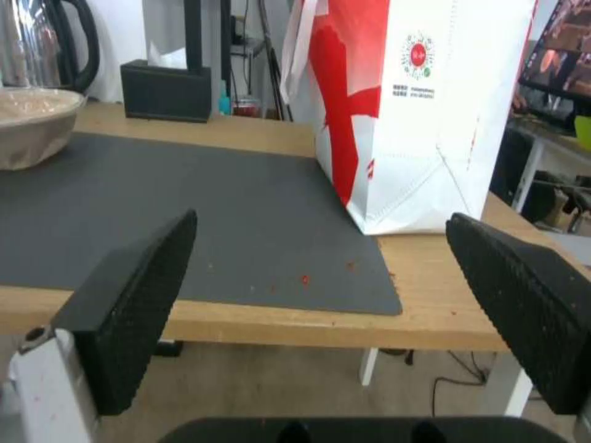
the spot at pixel (x=58, y=286) observed depth (centimeters)	29.6
camera-nearest of the spot at pixel (x=418, y=19) and the spot at pixel (x=232, y=295)	spot at pixel (x=232, y=295)
camera range to the spot at pixel (x=74, y=204) (centimeters)	41.4
est. distance the spot at pixel (x=223, y=249) to the spot at pixel (x=160, y=296) (centimeters)	28.9
the spot at pixel (x=160, y=296) camera range (centimeters)	9.1
3D dist the spot at pixel (x=418, y=19) to the spot at pixel (x=232, y=295) (centimeters)	33.4
